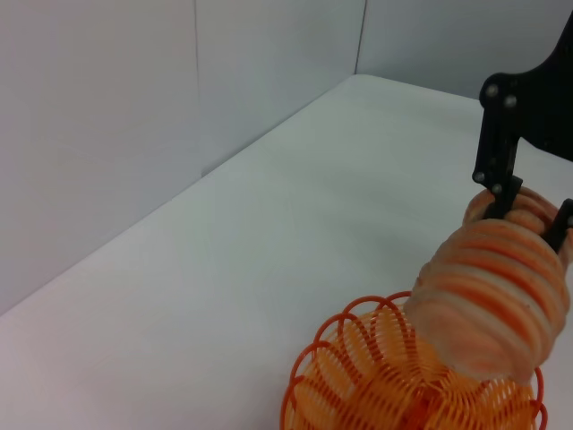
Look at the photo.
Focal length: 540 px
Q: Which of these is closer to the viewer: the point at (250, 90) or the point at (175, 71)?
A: point at (175, 71)
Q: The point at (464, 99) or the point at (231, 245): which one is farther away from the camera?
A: point at (464, 99)
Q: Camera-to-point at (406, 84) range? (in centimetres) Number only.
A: 86.7
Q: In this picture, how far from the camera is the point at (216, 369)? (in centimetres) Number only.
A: 39.0
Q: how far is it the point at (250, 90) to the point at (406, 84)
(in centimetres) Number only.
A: 34.0
